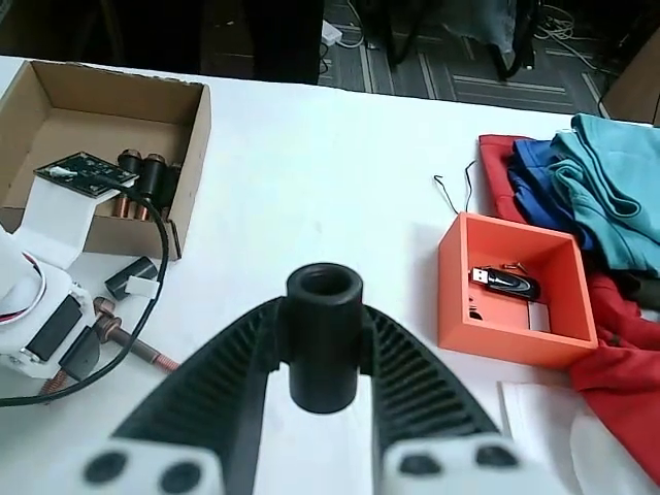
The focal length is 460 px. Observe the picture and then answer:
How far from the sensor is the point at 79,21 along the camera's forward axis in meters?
1.397

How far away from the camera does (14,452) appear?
27.9cm

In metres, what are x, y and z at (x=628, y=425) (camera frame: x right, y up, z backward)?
(0.185, -0.114, -0.297)

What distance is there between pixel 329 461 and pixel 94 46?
1442 mm

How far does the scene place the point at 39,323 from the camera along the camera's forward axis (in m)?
0.227

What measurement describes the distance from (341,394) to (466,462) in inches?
2.37

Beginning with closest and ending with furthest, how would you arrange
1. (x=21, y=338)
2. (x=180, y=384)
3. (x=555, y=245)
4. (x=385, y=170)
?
1. (x=180, y=384)
2. (x=21, y=338)
3. (x=555, y=245)
4. (x=385, y=170)

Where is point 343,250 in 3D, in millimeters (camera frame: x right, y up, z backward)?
(4, -2, -397)

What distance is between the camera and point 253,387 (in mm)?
99

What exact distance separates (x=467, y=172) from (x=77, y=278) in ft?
1.181

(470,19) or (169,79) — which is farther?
(470,19)

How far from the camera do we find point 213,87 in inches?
18.69

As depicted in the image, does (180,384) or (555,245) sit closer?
(180,384)

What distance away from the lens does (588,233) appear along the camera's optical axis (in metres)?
0.383

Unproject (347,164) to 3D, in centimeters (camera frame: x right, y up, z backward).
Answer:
(0.7, 8.1, -45.0)

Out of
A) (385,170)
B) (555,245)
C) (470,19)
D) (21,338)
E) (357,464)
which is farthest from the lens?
(470,19)

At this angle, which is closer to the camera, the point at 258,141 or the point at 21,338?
the point at 21,338

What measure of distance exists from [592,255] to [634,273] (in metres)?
0.035

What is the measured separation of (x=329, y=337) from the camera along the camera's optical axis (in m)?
0.120

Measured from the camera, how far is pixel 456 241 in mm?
374

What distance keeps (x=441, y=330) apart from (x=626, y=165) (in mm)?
230

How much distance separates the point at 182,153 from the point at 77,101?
104 mm

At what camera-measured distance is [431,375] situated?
0.102m
